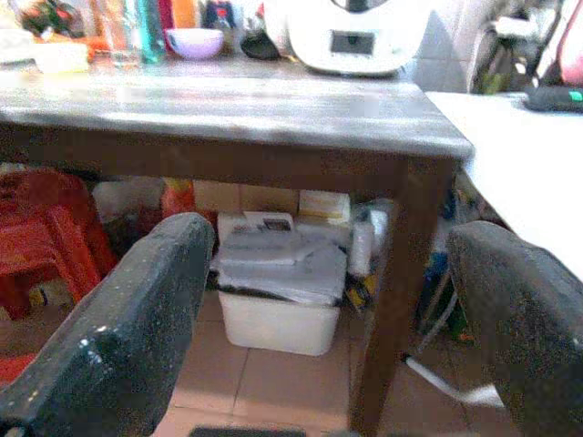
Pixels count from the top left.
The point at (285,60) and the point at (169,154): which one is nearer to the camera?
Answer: point at (169,154)
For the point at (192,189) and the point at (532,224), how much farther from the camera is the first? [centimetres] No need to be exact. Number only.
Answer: 83
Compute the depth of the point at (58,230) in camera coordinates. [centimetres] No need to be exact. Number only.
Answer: 77
